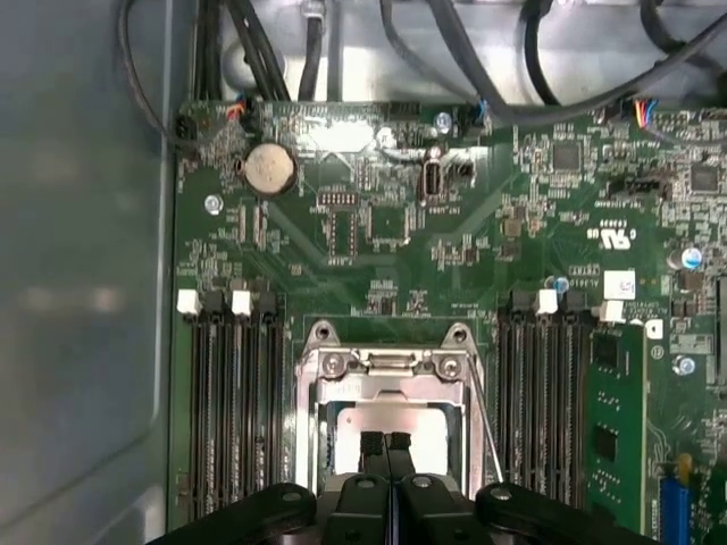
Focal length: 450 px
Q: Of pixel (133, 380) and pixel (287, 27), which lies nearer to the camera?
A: pixel (133, 380)
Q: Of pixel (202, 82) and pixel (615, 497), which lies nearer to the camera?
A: pixel (615, 497)
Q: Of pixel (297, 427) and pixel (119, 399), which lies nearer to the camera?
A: pixel (119, 399)
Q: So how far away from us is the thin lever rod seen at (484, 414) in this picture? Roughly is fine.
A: about 18 centimetres
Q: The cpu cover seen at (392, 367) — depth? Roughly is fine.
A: about 18 centimetres
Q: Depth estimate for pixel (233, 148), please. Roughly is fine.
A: about 19 centimetres
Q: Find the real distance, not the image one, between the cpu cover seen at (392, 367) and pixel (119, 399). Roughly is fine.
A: about 10 centimetres
